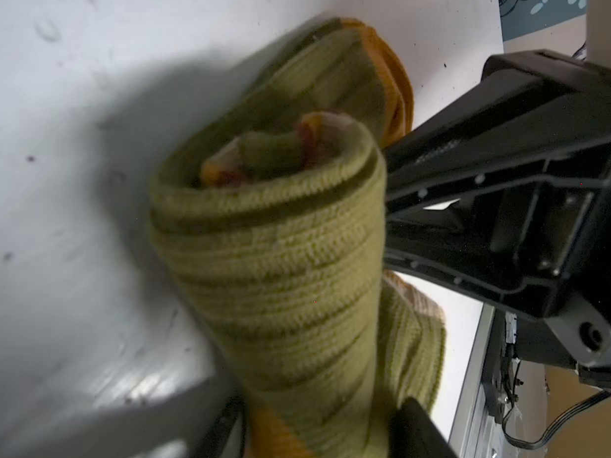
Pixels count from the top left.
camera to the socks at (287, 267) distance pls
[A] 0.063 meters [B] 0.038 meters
A

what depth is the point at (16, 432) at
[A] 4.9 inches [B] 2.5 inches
B

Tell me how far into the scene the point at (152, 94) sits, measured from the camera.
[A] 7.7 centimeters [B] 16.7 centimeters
A

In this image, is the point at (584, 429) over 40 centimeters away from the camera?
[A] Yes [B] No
A

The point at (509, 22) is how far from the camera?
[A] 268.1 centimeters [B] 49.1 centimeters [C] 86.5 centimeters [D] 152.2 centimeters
B

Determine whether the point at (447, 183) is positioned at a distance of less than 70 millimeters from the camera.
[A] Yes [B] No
B

